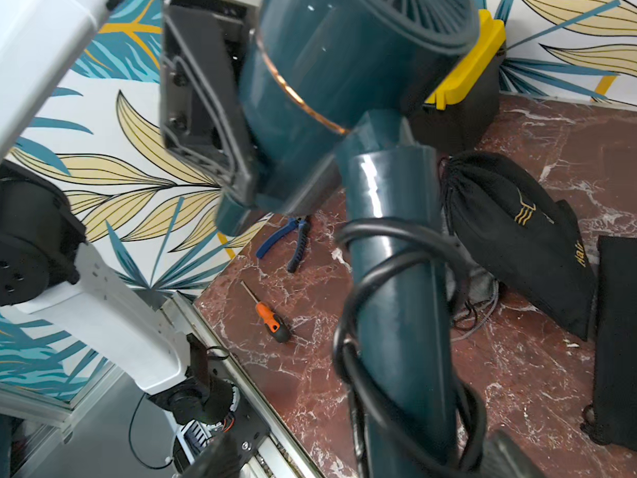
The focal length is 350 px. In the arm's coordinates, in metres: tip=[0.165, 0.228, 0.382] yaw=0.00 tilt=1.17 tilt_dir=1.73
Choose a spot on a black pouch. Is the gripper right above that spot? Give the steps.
Black pouch: at (516, 230)
Where the gripper would land: (383, 462)
Gap right in the picture ≈ 0.098 m
Gap up in the picture ≈ 0.247 m
Picture right, in the arm's axes = (cos(yaw), sin(yaw)) = (cos(0.00), sin(0.00)) = (1.000, 0.000)
Picture up, in the arm's axes = (-sin(yaw), cos(yaw)) = (0.000, 1.000)
Move = gap right * picture right + gap up * picture up = 0.098 * (1.000, 0.000) + 0.247 * (0.000, 1.000) = (0.098, 0.247) m
New position = tip + move = (0.165, 0.228) + (0.098, 0.247) = (0.263, 0.475) m
Distance to move = sqrt(0.098^2 + 0.247^2) = 0.266 m
Lined up (within 0.02 m)? 0.266 >= 0.02, so no
